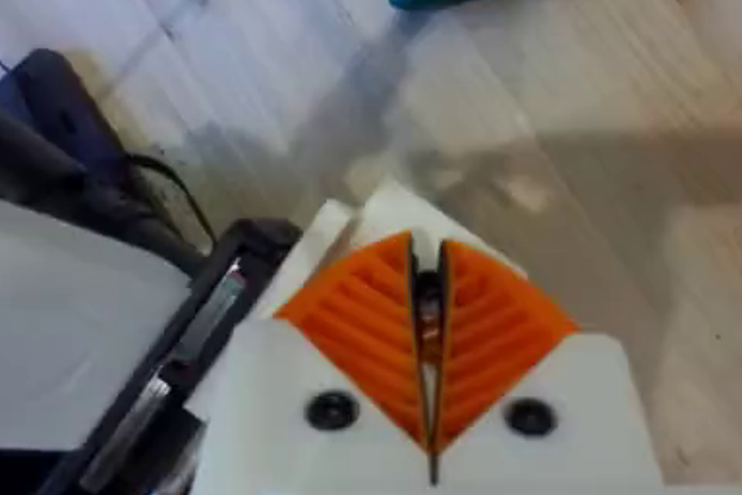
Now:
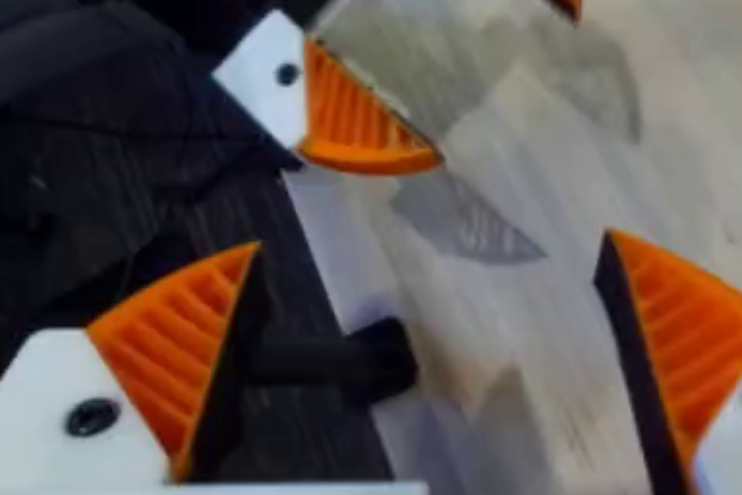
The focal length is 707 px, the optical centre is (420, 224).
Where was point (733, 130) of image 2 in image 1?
[680, 342]
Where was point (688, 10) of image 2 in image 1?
[622, 195]
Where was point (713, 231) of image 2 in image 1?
[666, 454]
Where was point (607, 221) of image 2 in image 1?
hidden
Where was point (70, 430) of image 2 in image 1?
on the gripper
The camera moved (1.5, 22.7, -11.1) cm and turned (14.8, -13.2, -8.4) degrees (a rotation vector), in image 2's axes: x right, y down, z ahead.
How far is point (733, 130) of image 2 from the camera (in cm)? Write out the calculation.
Match in image 1: (680, 342)
Lens distortion: small
With the camera's turn undone = (680, 342) rotated by (-14.8, 13.2, 8.4) degrees = (883, 634)
Disparity in y = 634 - 130 = 504 px
Pixels from centre = 634 - 224 = 410 px
Depth = (focal length * move down - pixels from centre * move ahead) / disparity = (707 * 22.7 - 410 * (-11.1)) / 504 = (16048.9 - (-4551)) / 504 = 20599.9 / 504 = 40.9 cm
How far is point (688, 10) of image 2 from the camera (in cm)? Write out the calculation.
Match in image 1: (622, 195)
Lens distortion: small
With the camera's turn undone = (622, 195) rotated by (-14.8, 13.2, 8.4) degrees = (812, 434)
Disparity in y = 434 - 10 = 424 px
Pixels from centre = 434 - 224 = 210 px
Depth = (focal length * move down - pixels from centre * move ahead) / disparity = (707 * 22.7 - 210 * (-11.1)) / 424 = (16048.9 - (-2331)) / 424 = 18379.9 / 424 = 43.3 cm
